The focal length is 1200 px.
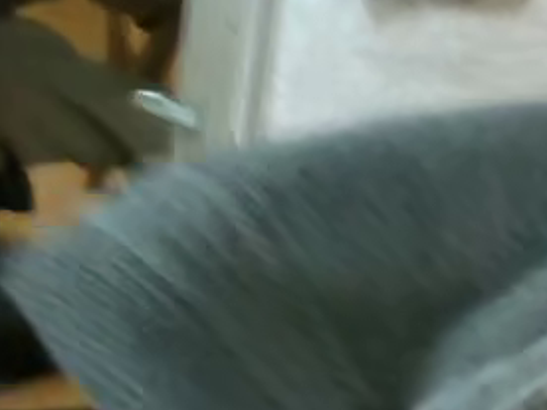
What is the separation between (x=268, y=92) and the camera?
0.700 meters

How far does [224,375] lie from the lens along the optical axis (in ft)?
0.425

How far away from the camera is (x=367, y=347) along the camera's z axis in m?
0.132

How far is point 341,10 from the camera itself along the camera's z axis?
2.124ft

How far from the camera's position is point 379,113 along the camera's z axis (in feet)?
2.015

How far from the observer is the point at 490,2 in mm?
554

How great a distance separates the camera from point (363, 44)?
630 millimetres

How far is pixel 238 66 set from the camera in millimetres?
704

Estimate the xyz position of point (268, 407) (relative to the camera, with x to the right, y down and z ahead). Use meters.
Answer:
(-0.001, 0.022, 0.128)

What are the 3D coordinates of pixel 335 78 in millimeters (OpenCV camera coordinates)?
(33, -67, 646)

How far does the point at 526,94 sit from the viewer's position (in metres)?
0.533

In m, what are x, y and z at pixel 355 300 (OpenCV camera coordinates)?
(0.009, 0.011, 0.133)
